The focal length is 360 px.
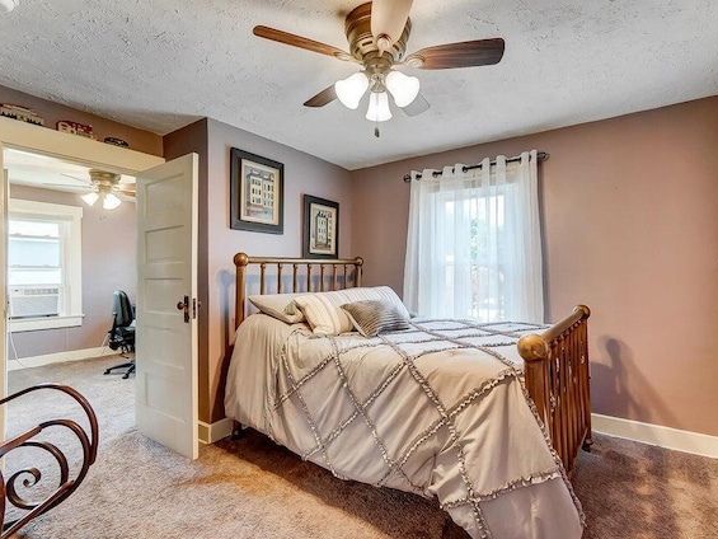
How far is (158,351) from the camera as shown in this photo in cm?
256

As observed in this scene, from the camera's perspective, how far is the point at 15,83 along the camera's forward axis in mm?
2197

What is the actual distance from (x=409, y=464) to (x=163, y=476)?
150 cm

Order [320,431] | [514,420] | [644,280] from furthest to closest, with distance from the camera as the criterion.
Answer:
[644,280], [320,431], [514,420]

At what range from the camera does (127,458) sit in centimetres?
238

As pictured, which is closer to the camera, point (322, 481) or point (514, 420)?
point (514, 420)

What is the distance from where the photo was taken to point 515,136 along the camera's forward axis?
114 inches

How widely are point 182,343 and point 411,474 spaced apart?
159 cm

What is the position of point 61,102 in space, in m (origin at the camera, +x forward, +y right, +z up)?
(2.42, -1.88, 1.06)

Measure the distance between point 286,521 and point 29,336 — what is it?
4764mm

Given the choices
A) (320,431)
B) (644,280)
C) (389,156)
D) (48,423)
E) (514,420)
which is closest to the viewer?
(514,420)

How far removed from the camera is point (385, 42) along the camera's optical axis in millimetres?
1334

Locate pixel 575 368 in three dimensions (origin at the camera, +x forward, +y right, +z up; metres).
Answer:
(1.95, 1.20, -0.54)

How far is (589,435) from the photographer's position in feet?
7.44

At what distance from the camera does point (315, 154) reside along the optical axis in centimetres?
347

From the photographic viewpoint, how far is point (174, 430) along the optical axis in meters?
2.43

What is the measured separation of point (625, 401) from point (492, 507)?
179cm

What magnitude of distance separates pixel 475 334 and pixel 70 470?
2.57 m

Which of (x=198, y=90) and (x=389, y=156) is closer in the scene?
(x=198, y=90)

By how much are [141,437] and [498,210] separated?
3170 millimetres

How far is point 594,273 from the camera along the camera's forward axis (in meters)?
2.57

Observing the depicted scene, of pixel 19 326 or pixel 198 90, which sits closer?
pixel 198 90

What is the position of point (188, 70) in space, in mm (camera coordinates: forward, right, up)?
(2033, -921, 1083)
